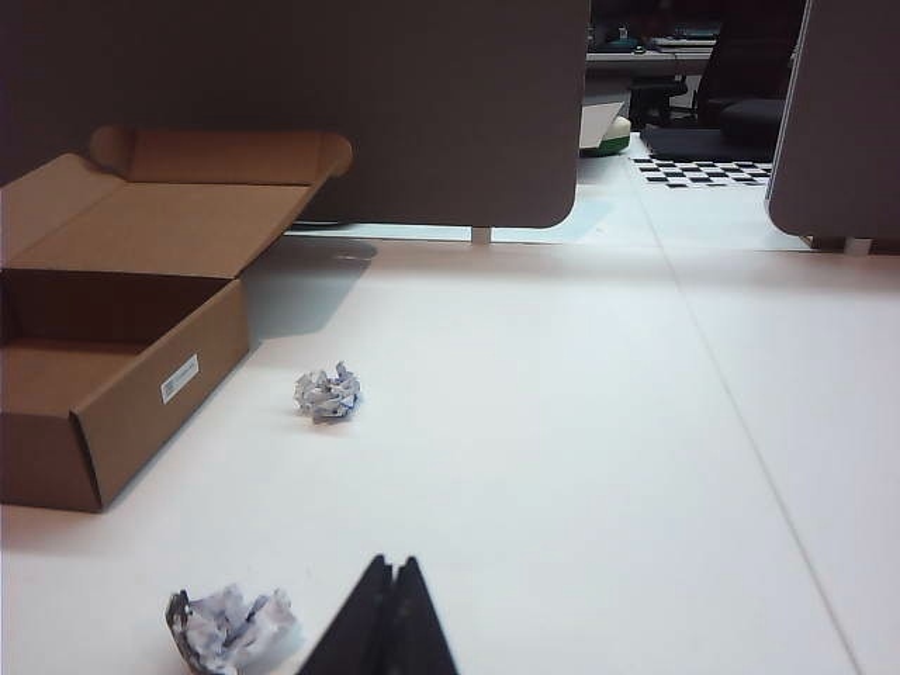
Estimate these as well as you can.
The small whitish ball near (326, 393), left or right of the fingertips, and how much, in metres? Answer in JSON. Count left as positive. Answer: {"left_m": 0.081}
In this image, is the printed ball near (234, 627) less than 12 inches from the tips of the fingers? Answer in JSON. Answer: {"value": true}
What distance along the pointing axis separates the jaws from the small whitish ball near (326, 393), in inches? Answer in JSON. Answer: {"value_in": 10.5}
